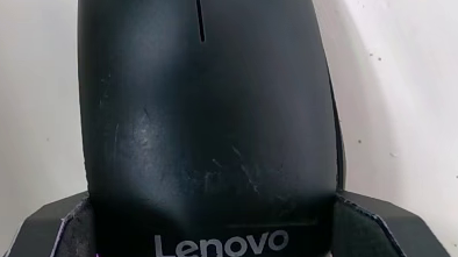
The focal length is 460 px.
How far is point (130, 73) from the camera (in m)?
0.091
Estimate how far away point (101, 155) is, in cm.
9.2
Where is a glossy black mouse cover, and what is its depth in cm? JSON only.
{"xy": [210, 127], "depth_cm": 8.6}
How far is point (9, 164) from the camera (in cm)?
12.6
